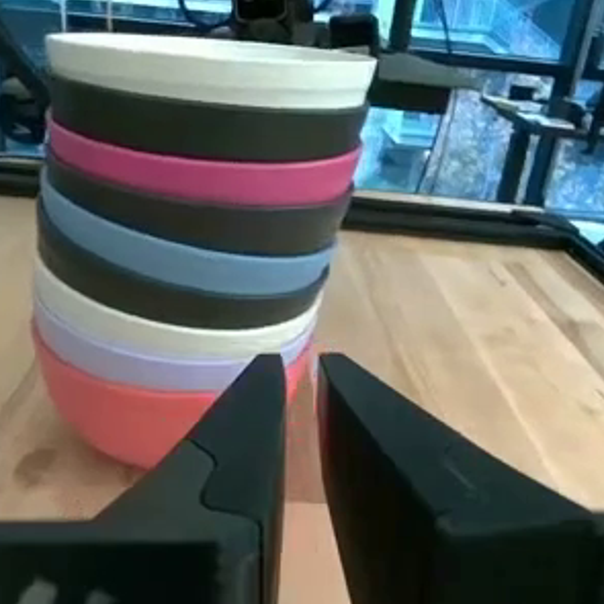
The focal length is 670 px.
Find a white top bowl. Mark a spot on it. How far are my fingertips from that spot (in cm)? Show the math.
Where the fingertips would meet: at (309, 381), depth ≈ 10.9 cm
White top bowl: at (179, 68), depth ≈ 24.3 cm
Forward = object depth - fingertip depth = 24.3 - 10.9 = 13.4 cm
Right of the fingertips ≈ -3.5 cm
Down from the fingertips ≈ -9.1 cm
Distance = √(forward² + right² + down²) = √(13.4² + (-3.5)² + (-9.1)²) = 16.6 cm
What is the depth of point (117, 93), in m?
0.251
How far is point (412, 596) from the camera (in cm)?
6.4
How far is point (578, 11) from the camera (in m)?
3.647
